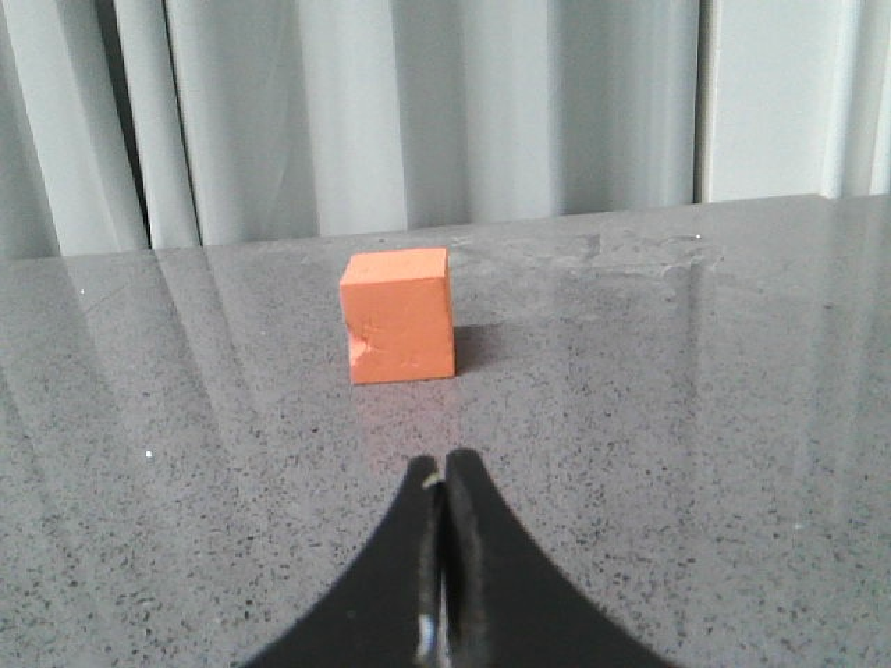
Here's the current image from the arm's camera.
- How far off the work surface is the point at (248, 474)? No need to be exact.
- It's 0 cm up.
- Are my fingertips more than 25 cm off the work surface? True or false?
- false
